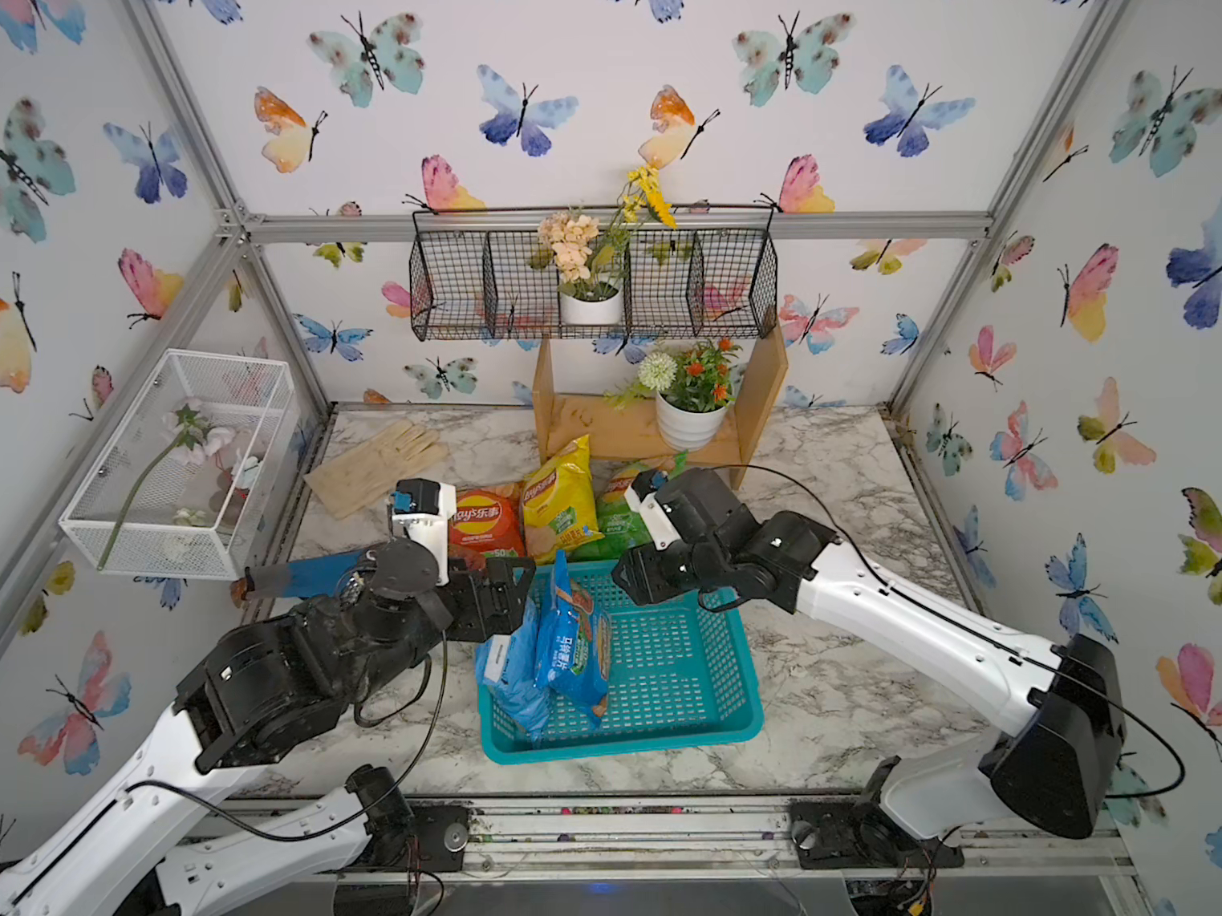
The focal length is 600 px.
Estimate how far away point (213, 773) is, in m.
0.376
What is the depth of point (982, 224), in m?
0.952
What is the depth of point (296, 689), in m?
0.393
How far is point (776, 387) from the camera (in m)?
0.906
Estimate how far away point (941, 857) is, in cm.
73.6
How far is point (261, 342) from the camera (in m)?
1.070
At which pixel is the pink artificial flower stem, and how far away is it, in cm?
(194, 437), 76.1 cm
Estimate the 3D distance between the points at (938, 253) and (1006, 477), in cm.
38.8
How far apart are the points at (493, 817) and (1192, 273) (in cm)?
102.4
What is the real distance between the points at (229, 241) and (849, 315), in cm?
104.1
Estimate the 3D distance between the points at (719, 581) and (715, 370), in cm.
44.9
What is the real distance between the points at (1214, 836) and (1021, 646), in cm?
46.7
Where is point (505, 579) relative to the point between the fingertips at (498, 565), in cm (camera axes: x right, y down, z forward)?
1.9, -0.3, -9.5
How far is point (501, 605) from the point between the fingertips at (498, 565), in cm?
9.8
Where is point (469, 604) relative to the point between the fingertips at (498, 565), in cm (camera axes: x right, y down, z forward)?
-1.0, 1.6, -10.7
